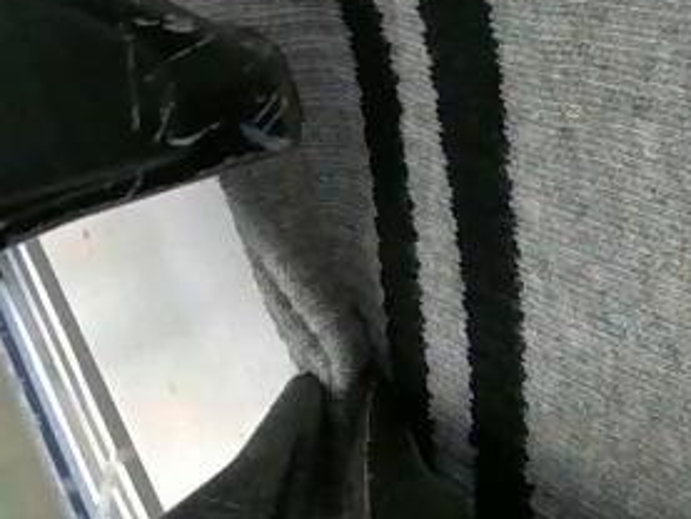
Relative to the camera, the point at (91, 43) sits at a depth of 10.7cm.
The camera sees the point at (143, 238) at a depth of 22.8cm.
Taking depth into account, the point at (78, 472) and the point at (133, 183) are 25.5cm apart.
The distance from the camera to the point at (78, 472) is 34.7cm.
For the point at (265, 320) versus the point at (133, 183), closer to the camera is the point at (133, 183).
